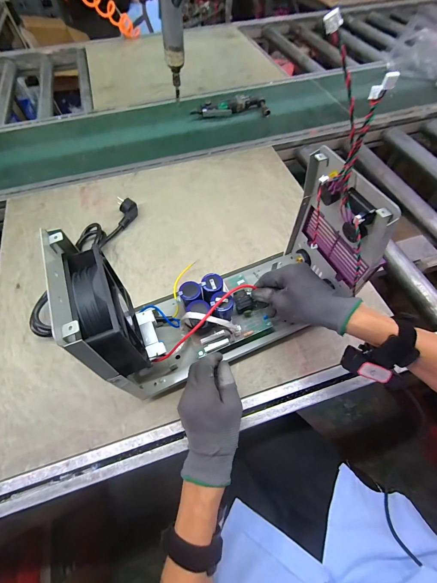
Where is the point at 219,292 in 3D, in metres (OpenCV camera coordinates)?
(0.002, 0.001, 0.395)

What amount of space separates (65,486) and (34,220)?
0.539 meters

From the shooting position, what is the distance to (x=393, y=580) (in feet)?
1.103

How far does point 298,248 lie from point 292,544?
463 millimetres

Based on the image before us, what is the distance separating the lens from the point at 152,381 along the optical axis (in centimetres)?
39.6

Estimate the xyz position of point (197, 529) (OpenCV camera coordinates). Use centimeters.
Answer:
(-2.4, 26.8, 29.0)

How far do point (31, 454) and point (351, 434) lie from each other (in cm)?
111.1

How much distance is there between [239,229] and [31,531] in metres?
0.826

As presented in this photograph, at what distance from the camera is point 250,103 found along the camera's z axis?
2.675ft

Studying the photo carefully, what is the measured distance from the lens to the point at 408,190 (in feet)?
2.166

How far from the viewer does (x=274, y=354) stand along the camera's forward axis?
0.431 metres

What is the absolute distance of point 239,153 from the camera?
713 millimetres

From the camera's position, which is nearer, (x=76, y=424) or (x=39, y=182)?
(x=76, y=424)

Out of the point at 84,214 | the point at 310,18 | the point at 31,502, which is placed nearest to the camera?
the point at 31,502

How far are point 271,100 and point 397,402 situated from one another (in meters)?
1.213

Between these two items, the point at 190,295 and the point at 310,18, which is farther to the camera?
the point at 310,18

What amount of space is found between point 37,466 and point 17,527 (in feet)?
1.174

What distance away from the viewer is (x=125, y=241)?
1.845 feet

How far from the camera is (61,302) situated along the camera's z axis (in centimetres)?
22.9

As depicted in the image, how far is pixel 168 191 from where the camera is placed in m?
0.642

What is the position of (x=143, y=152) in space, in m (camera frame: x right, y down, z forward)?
(-0.225, -0.414, 0.768)

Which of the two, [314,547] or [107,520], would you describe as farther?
[107,520]

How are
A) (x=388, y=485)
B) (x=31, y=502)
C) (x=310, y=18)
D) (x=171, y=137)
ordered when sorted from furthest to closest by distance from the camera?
1. (x=310, y=18)
2. (x=388, y=485)
3. (x=171, y=137)
4. (x=31, y=502)
